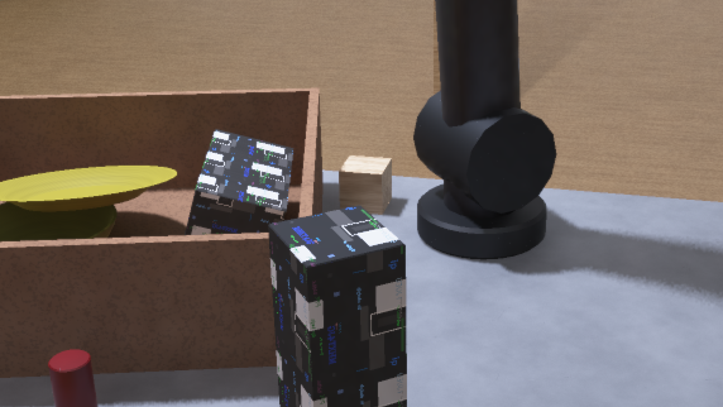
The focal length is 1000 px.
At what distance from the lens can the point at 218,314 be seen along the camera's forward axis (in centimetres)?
83.7

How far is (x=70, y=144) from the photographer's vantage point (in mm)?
1186

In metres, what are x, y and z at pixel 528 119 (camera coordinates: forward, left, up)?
(0.986, -0.166, 0.083)

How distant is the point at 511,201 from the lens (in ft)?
3.328

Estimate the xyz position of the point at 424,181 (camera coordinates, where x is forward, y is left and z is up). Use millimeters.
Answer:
(1219, -76, 27)

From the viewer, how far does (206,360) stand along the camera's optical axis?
0.854 m

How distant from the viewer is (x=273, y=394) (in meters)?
0.820

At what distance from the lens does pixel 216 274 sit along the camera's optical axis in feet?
2.696

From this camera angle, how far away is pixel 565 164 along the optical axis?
2.915m

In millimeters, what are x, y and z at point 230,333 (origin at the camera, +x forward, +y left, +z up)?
(844, 108, -107)

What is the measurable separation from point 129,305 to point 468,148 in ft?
1.161

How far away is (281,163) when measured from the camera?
109.1 cm

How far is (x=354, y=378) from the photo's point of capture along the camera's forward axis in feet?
2.134
